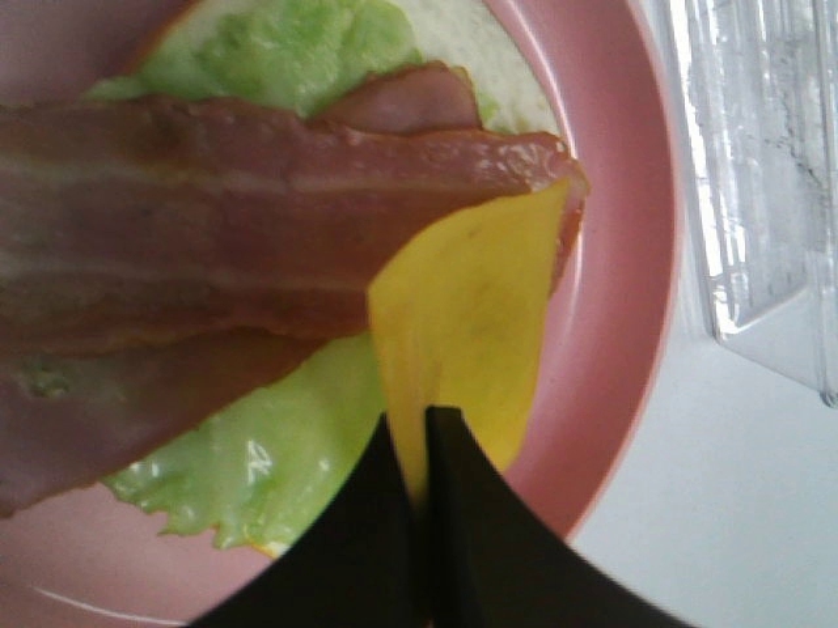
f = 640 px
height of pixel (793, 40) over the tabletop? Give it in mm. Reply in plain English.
Pixel (793, 40) is 43 millimeters above the tabletop.
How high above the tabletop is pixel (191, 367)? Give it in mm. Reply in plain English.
Relative to the tabletop, the height of pixel (191, 367) is 33 millimeters.
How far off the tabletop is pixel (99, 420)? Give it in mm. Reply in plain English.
Measured up from the tabletop, pixel (99, 420) is at 32 millimeters.
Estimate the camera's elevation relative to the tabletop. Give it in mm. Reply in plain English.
The lens's height over the tabletop is 157 millimeters.
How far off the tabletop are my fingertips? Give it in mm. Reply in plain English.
The tool tip's height over the tabletop is 58 millimeters.
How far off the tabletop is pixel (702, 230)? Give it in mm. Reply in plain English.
Measured up from the tabletop, pixel (702, 230) is at 0 millimeters.
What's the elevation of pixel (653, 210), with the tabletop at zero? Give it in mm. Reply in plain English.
Pixel (653, 210) is 27 millimeters above the tabletop.
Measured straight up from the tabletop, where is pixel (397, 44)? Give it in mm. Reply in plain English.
Pixel (397, 44) is 28 millimeters above the tabletop.
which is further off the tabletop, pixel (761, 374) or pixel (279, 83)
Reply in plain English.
The one that's higher is pixel (279, 83).
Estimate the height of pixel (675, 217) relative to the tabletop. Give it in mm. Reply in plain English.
Relative to the tabletop, the height of pixel (675, 217) is 32 millimeters.
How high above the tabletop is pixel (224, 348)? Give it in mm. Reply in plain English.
Measured up from the tabletop, pixel (224, 348) is at 33 millimeters.
